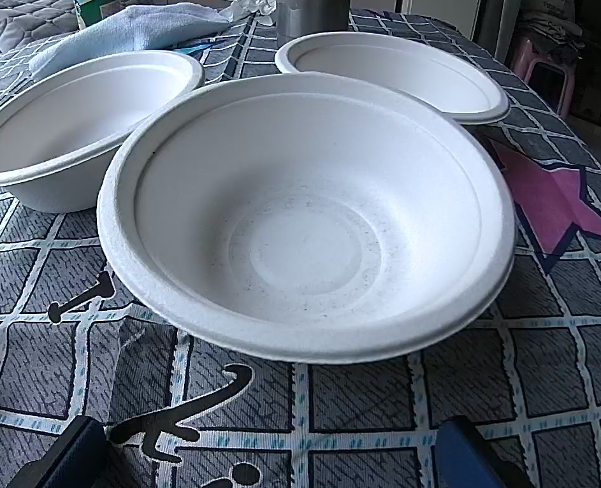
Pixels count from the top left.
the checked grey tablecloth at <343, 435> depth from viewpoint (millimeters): 106
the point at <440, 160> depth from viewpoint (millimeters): 150
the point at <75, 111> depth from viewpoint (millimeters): 222
